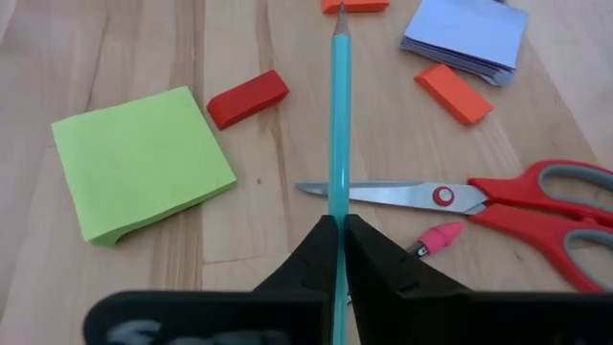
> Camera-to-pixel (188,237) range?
0.162 m
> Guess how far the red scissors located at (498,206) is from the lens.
0.164 m
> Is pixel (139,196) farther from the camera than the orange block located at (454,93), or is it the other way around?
The orange block located at (454,93)
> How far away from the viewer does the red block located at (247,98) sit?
0.191 m
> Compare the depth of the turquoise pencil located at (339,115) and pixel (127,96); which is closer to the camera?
The turquoise pencil located at (339,115)
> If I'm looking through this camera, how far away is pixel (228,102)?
0.190 m
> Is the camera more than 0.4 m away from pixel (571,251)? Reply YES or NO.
NO
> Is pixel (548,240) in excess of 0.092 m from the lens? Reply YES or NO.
YES
